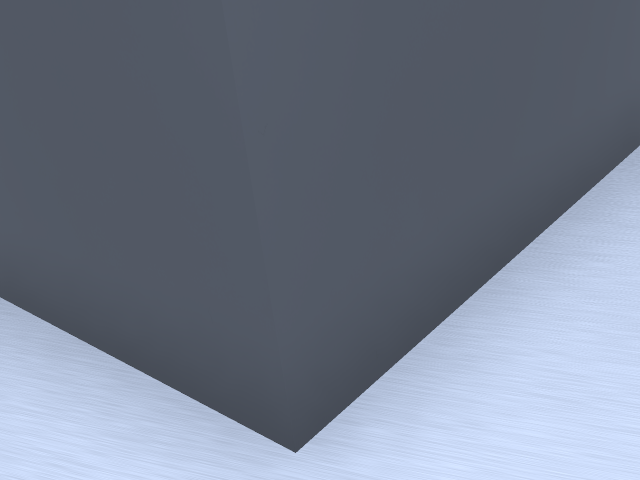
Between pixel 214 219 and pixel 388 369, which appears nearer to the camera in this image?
pixel 214 219

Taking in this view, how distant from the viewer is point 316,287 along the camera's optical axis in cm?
21.1

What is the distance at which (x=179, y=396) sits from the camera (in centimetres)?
25.0

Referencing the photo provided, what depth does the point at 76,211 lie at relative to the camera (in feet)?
0.805

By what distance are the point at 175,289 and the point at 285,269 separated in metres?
0.043

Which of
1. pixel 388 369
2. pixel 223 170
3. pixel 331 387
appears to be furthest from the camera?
pixel 388 369

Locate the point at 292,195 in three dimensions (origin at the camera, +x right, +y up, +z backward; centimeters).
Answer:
(-0.7, 1.1, -19.5)

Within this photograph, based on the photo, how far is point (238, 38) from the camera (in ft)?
0.557

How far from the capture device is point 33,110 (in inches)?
9.28

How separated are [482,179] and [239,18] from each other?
0.414 ft

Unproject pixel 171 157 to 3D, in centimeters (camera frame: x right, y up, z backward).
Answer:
(-3.7, 2.1, -20.0)

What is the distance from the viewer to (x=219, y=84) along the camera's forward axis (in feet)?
0.576

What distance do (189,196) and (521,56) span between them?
13.3 centimetres

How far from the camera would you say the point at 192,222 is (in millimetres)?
206

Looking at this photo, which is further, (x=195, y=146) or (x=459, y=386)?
(x=459, y=386)

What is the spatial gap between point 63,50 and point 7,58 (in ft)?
0.105

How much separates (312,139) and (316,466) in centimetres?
8.9

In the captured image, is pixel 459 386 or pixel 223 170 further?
pixel 459 386

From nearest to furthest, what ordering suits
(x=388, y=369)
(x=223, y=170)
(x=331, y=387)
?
(x=223, y=170) → (x=331, y=387) → (x=388, y=369)

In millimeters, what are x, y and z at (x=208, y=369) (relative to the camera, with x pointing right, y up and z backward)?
(-33, -38, -233)

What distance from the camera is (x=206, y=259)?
0.209m

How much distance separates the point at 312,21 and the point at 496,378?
12.1 cm

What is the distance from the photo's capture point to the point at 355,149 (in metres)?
0.210
